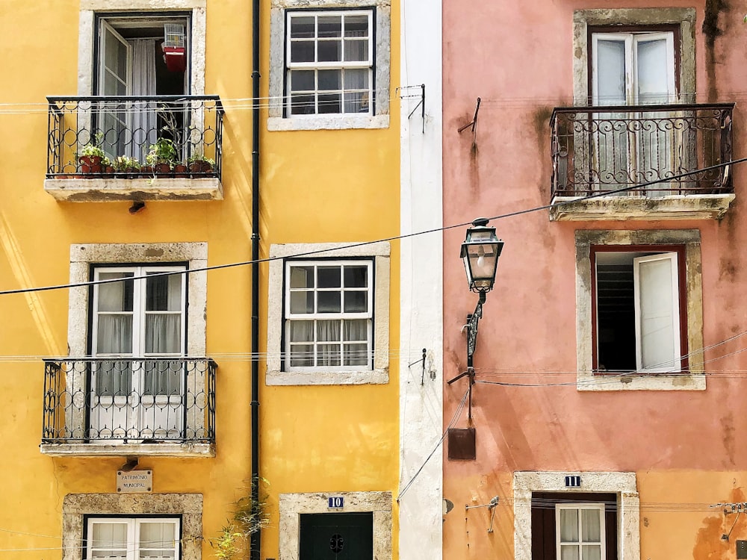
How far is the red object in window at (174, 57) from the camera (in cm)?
1013.3
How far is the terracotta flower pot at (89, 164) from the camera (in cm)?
959.4
